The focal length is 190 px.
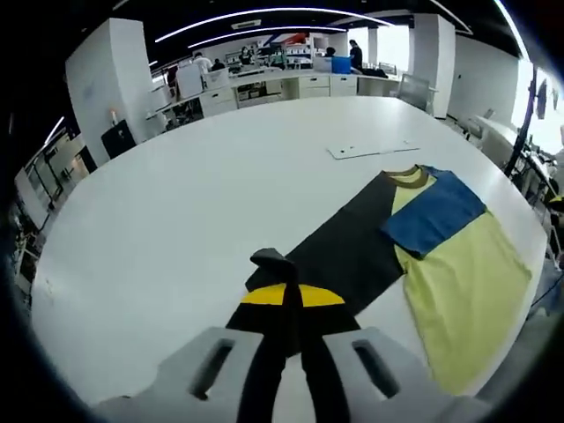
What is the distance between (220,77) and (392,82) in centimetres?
258.5

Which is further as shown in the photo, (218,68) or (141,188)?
(218,68)

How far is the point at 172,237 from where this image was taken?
11.59 inches

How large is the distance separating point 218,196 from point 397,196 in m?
0.351

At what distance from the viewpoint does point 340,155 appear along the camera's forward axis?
0.420 meters

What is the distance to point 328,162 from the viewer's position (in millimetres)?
407

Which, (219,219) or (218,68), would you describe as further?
(218,68)

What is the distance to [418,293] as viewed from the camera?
18.3 centimetres

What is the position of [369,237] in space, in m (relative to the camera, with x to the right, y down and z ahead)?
(0.117, 0.043, 0.256)

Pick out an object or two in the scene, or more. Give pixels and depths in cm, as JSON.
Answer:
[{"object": "T-shirt", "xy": [415, 255], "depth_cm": 22.0}, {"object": "flat white sheet", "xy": [371, 149], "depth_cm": 43.8}, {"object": "white bench", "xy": [194, 203], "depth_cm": 35.3}]

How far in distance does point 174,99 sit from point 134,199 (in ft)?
6.532

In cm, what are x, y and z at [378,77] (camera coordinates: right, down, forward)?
(125.4, -186.0, 194.5)

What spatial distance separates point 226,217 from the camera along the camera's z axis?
31.7 cm

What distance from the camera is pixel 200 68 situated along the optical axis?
1.424m

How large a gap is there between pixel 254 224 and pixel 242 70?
5.468 m

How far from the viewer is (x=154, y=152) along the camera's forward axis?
0.615m

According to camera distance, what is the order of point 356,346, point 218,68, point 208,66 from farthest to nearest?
point 218,68 → point 208,66 → point 356,346

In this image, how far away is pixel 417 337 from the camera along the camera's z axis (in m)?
0.147
